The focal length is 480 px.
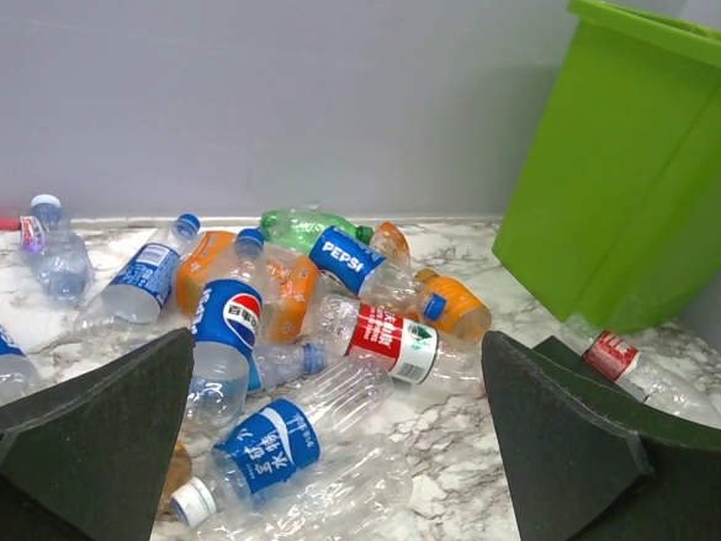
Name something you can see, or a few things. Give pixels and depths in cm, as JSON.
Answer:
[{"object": "blue label", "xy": [270, 441], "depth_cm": 38.0}]

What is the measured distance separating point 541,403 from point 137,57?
621 mm

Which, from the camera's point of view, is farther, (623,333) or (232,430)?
(623,333)

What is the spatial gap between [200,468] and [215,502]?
0.045 meters

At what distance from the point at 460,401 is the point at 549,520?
1.494ft

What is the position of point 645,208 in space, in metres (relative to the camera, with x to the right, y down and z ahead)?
(0.332, -0.072, 0.562)

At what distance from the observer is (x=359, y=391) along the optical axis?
500 millimetres

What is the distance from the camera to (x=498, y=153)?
2.787 ft

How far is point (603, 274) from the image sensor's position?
0.626 metres

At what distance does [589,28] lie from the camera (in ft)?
1.959

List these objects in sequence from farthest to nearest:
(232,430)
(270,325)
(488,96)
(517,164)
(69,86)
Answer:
(517,164) → (488,96) → (69,86) → (270,325) → (232,430)

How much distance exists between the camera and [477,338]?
596 mm

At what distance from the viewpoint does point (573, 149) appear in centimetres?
64.1

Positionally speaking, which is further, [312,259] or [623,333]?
[623,333]

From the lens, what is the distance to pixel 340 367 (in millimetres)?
468

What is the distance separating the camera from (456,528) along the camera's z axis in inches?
16.44

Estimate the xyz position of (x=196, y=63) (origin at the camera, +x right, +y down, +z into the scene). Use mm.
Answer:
(-201, -254, 594)

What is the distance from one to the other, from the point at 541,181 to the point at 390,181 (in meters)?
0.238
